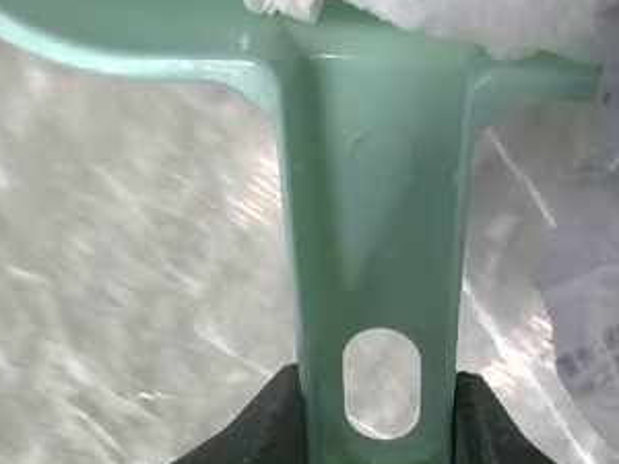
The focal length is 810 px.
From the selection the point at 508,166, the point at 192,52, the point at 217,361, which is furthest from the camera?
the point at 217,361

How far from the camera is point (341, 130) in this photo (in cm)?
11.5

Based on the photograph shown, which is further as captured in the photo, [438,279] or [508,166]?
[508,166]

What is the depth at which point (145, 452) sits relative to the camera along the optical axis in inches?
10.24

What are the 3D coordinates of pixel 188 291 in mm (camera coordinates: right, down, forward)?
(-34, 18, 239)

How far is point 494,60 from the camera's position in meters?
0.110

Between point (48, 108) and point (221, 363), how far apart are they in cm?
8.6

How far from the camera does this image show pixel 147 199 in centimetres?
23.4

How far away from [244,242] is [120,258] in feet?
0.125

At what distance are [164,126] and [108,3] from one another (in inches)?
4.24

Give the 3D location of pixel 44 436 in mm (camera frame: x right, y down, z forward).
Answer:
(-84, 66, 268)

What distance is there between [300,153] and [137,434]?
0.564ft

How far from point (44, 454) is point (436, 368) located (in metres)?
0.185

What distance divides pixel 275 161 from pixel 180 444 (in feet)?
0.319

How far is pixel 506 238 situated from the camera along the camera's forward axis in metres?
0.210

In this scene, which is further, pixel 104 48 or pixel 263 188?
pixel 263 188

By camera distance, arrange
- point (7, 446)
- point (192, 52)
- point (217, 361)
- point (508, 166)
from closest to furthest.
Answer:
point (192, 52) < point (508, 166) < point (217, 361) < point (7, 446)

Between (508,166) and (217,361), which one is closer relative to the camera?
(508,166)

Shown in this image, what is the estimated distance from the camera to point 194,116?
8.78 inches

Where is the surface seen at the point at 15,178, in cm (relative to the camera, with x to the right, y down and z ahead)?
(-8.2, -1.5, 24.3)

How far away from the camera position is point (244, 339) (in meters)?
0.239

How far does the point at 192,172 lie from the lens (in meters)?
0.228

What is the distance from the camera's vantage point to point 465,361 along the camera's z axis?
22.3 centimetres
